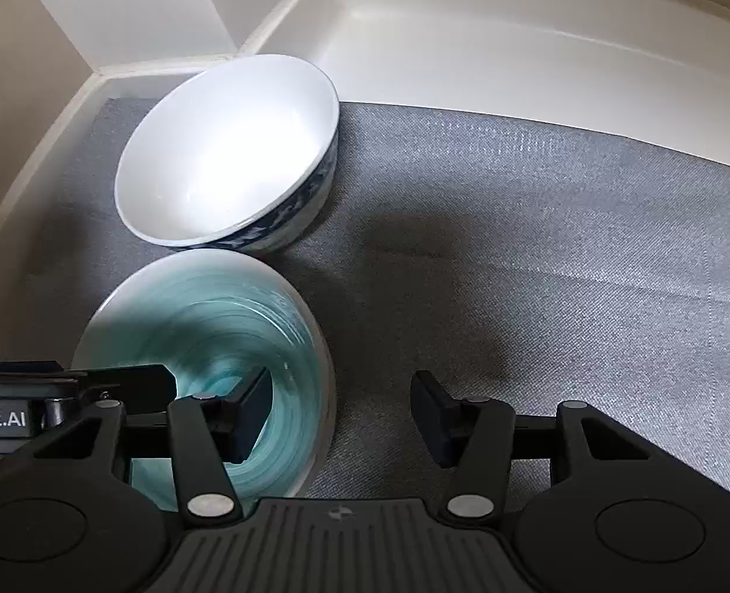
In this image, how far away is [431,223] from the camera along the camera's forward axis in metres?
0.22

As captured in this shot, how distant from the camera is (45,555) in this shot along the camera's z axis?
0.122 ft

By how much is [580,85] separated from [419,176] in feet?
0.43

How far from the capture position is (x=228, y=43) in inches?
8.83

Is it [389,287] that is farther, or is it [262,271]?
[389,287]

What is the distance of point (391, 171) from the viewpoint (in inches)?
9.08

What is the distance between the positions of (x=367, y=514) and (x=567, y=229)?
18.5 centimetres

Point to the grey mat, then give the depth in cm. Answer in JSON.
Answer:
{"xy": [551, 246], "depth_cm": 19.8}

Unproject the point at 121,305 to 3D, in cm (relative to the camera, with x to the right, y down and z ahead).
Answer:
(-9.7, 0.5, 15.7)

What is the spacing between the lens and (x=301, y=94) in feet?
0.66

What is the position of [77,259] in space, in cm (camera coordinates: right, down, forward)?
(-19.4, -2.3, 25.2)

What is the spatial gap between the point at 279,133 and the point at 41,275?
201mm

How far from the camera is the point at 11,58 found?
0.647 ft

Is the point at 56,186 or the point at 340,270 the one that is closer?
the point at 340,270

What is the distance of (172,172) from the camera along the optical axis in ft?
0.71

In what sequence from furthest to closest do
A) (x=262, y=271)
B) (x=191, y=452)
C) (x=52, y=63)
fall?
(x=52, y=63) > (x=262, y=271) > (x=191, y=452)

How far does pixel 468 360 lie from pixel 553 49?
0.23 m

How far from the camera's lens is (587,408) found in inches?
3.49

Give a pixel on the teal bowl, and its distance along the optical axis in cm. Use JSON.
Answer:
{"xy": [228, 317], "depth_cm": 17.0}
